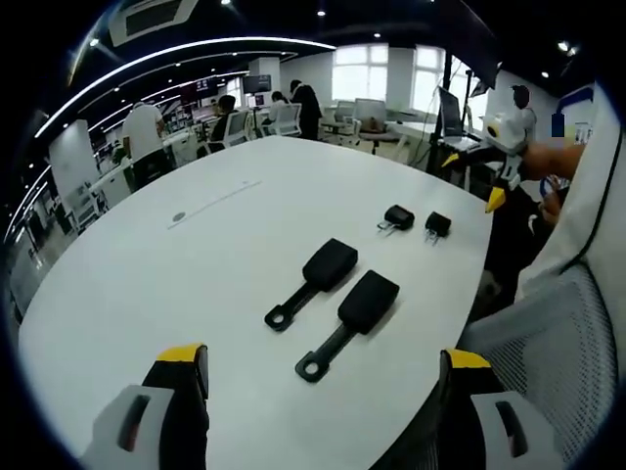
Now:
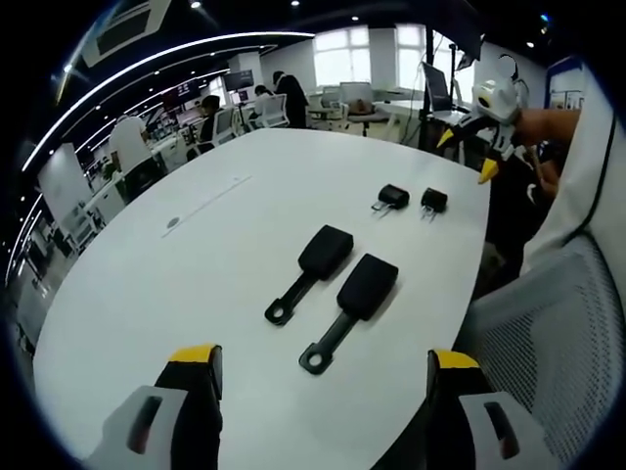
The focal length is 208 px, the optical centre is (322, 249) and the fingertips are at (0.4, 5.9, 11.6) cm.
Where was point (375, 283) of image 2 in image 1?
[376, 299]
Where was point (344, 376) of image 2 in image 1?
[340, 386]
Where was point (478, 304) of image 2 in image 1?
[473, 327]
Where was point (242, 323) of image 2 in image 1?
[240, 326]
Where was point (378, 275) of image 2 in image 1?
[379, 292]
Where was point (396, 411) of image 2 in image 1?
[386, 423]
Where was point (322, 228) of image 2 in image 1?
[328, 241]
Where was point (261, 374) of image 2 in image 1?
[257, 376]
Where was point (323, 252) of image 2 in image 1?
[327, 264]
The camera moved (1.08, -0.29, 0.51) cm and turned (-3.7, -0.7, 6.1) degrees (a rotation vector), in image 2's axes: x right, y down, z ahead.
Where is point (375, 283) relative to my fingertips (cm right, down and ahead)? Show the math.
Same point in image 1: (376, 299)
Lens distortion: small
With the camera's turn undone = (376, 299) rotated by (3.7, 0.7, -6.1) degrees = (382, 279)
Parallax in x = 382 − 375 = 7 px, too small to triangulate
Depth by eye ≈ 22.5 cm
Right of the camera ≈ 6.0 cm
Down from the camera ≈ 3.9 cm
Offset = (right, down, depth) − fingertips = (6.0, 3.9, 22.5) − (0.4, 5.9, 11.6) = (5.6, -2.0, 10.9) cm
Between the fingers? no
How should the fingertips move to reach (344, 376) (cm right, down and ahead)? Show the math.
Same point in image 1: (340, 386)
Lens distortion: too large to triangulate
Depth by eye ≈ 17.8 cm
Right of the camera ≈ 2.3 cm
Down from the camera ≈ 12.6 cm
Offset = (right, down, depth) − fingertips = (2.3, 12.6, 17.8) − (0.4, 5.9, 11.6) = (1.9, 6.7, 6.2) cm
Between the fingers? no
